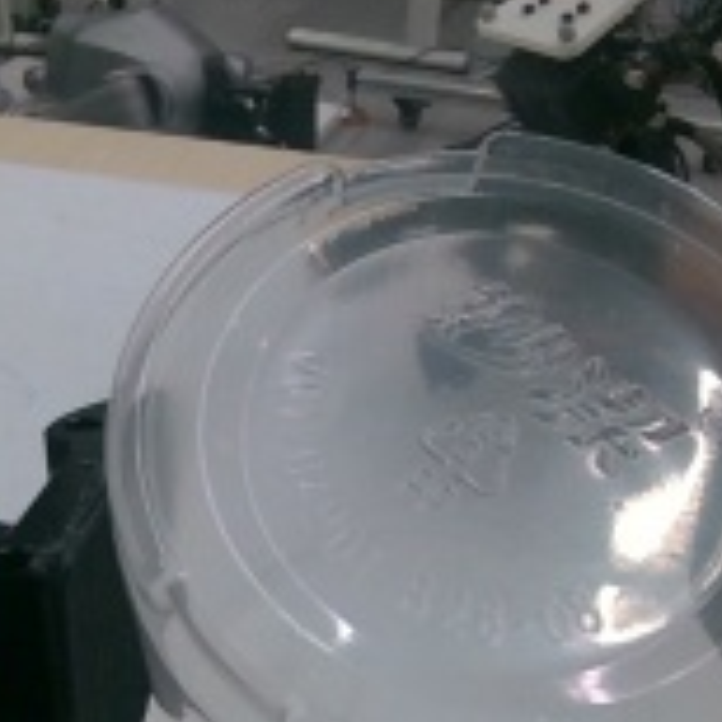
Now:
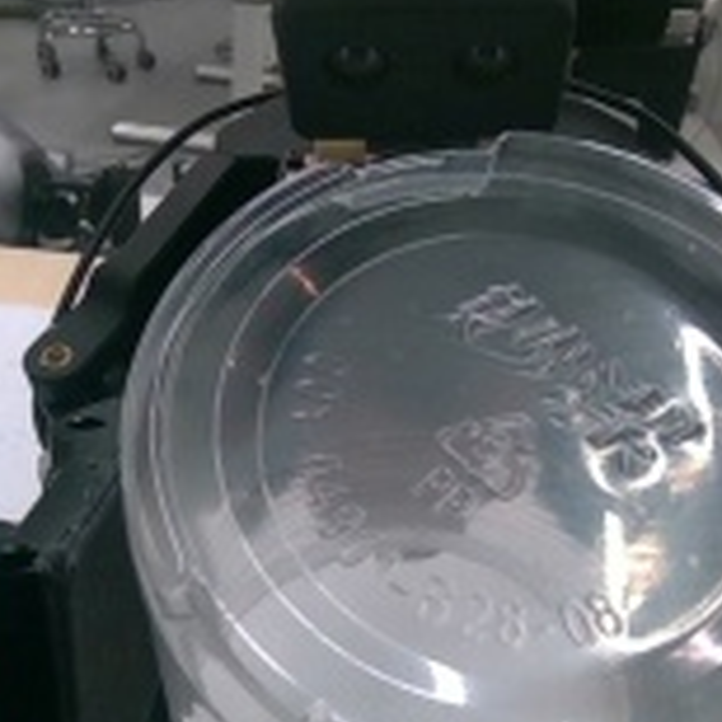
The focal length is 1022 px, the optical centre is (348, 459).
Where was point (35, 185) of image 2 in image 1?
[216, 90]
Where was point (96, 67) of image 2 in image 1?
out of view
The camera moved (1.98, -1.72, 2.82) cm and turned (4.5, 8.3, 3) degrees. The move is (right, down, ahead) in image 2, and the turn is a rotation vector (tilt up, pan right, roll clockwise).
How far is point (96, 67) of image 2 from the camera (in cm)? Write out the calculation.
In image 1: out of view, so can't triangulate
Estimated depth ≈ 338.1 cm
